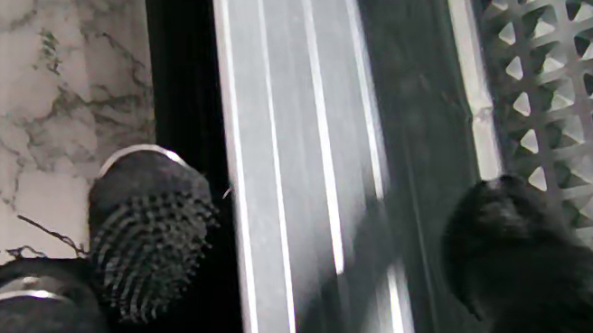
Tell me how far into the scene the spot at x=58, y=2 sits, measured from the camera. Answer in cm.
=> 16.9 cm
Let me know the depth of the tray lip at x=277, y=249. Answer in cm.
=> 9.1 cm
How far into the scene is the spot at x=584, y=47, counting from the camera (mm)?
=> 263 mm
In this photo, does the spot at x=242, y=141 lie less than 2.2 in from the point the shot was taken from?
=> no
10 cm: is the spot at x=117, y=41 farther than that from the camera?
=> yes
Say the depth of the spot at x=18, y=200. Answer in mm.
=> 138 mm
